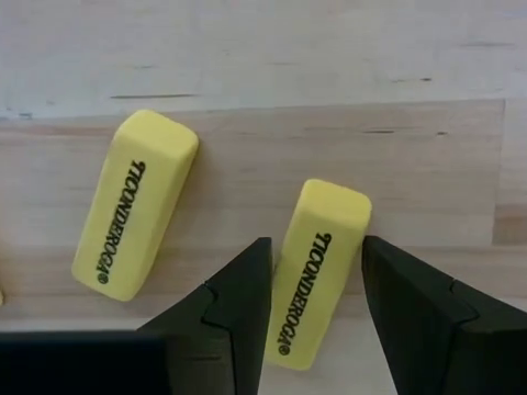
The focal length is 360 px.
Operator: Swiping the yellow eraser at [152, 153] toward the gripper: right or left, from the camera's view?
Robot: Right.
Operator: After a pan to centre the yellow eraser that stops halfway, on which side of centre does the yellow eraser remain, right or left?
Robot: Left.
